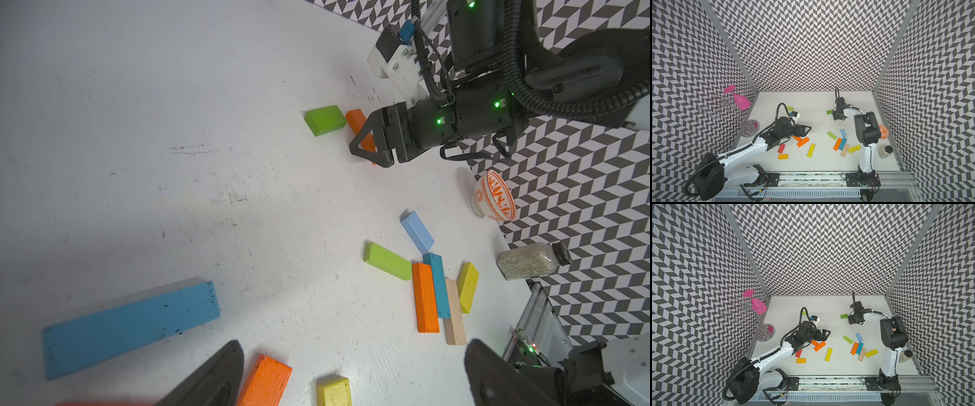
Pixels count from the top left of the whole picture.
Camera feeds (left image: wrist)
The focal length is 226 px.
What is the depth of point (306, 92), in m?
0.348
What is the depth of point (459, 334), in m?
0.336
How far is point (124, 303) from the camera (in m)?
0.161
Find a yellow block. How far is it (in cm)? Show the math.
Position in the image: (334, 390)
Edges: (316, 389), (350, 389)
Apparent span = 350 - 316 = 34 px
Actual span ≈ 3.2 cm
Depth = focal length · actual span / apparent span = 226 · 3.2 / 34 = 21.3 cm
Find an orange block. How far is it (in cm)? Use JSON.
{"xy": [264, 381], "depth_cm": 18.2}
